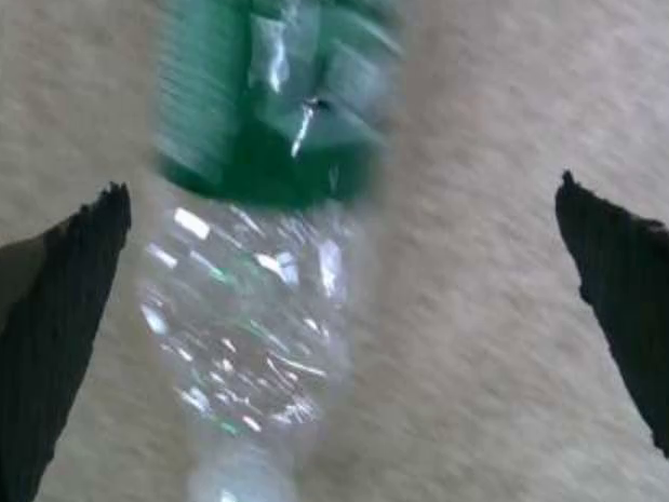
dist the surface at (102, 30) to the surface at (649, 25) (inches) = 6.7
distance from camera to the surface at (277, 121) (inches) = 6.7
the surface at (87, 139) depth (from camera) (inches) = 6.8
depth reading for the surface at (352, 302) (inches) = 7.0
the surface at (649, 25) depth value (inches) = 6.1
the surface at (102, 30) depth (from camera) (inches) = 6.6
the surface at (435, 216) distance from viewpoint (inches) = 6.7
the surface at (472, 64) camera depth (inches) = 6.3
